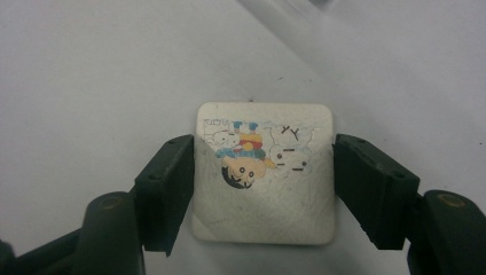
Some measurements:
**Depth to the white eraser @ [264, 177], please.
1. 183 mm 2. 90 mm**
2

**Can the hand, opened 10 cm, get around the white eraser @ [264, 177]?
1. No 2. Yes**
2

